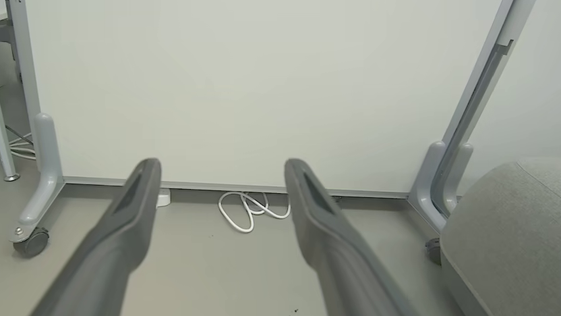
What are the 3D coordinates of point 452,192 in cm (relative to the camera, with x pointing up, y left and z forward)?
(-9.0, -45.3, 93.8)

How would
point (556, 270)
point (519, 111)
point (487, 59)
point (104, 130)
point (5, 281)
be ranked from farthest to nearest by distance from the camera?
point (519, 111) → point (487, 59) → point (104, 130) → point (5, 281) → point (556, 270)

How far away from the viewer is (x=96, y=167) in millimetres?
739

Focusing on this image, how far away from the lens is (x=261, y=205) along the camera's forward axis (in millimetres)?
899

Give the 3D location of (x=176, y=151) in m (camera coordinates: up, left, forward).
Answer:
(0.015, 0.244, 0.758)

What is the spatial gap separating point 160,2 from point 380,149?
0.611 m

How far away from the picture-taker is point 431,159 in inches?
35.51

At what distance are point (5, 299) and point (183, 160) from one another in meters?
0.441

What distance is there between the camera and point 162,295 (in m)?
0.615

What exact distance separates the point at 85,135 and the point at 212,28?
375mm

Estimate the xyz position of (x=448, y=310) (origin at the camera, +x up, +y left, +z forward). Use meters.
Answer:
(-0.314, -0.342, 0.728)

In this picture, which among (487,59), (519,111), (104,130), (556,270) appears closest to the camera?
(556,270)

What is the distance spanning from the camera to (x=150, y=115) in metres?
0.699

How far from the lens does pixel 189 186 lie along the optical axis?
81.0 cm

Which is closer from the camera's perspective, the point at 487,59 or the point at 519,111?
the point at 487,59

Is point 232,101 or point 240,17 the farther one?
point 232,101

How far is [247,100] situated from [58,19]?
0.410 metres

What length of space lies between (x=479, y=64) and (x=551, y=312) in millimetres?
524

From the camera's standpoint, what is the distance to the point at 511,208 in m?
0.576

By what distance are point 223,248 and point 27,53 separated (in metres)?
0.584

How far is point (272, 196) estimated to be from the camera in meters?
0.945

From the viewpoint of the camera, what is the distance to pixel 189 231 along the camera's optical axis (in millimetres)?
771

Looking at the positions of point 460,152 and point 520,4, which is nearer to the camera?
point 520,4
